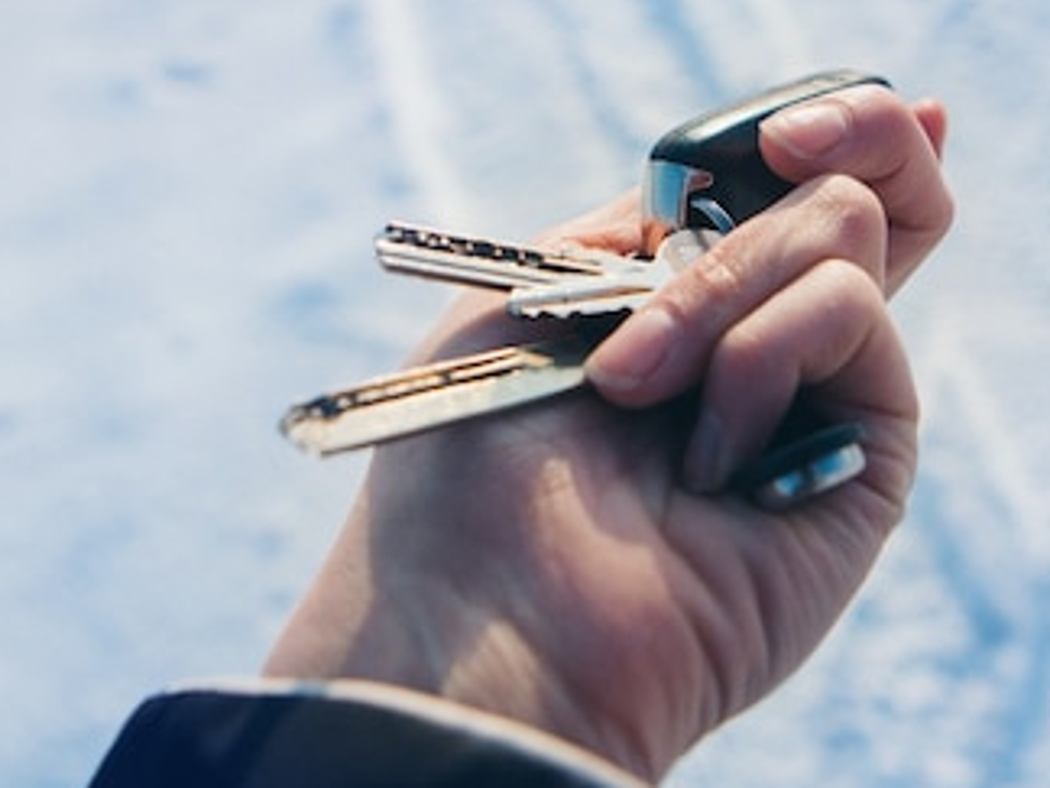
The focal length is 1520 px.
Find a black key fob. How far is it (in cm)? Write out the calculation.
Pixel: (724, 160)
Edges: (643, 225), (853, 69)
Apparent span = √((853 - 643)² + (225 - 69)²) = 262 px
Real span ≈ 4.2 cm
Depth = focal length × real span / apparent span = 1520 × 4.2 / 262 = 24.4 cm
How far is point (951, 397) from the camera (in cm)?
36.5
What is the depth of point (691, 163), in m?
0.243
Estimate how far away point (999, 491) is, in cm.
34.8
